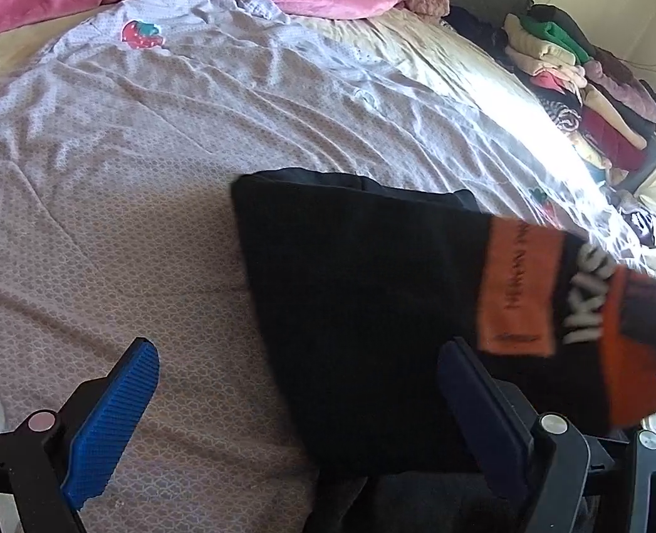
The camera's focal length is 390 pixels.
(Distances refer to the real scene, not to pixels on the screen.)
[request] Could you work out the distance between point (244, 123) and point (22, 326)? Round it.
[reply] It's about 9 inches.
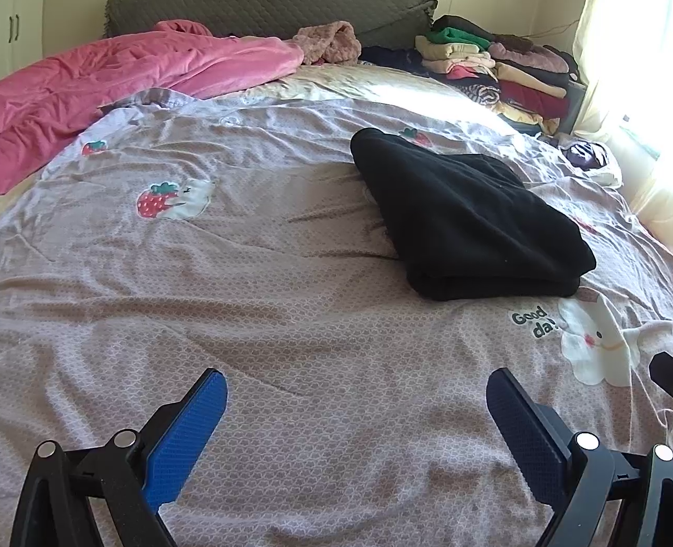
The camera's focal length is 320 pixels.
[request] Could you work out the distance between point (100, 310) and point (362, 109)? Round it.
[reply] It's about 23 inches.
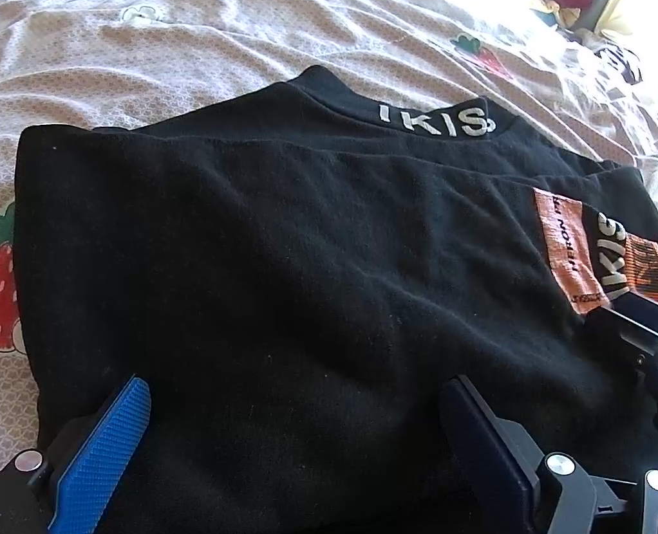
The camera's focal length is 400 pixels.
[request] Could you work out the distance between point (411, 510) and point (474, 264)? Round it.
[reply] It's about 4 inches.
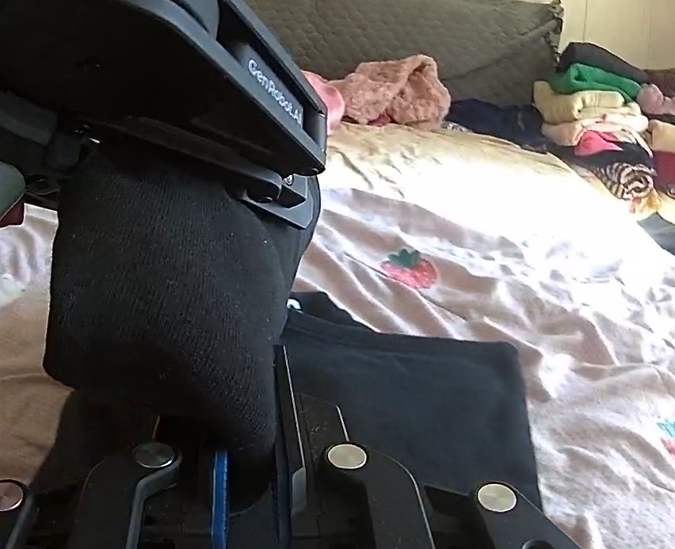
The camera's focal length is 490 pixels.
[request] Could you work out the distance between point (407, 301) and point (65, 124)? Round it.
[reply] It's about 14 inches.
